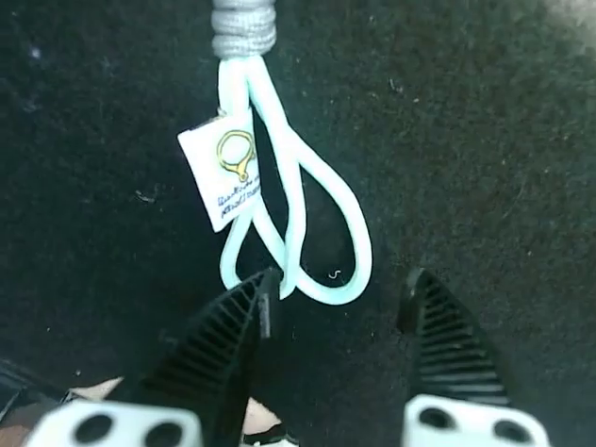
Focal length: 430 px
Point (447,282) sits 158 mm from the camera.
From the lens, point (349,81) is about 123 mm away.
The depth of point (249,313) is 112 mm.
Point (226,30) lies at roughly 115 mm from the camera.
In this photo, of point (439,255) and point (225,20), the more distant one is point (439,255).
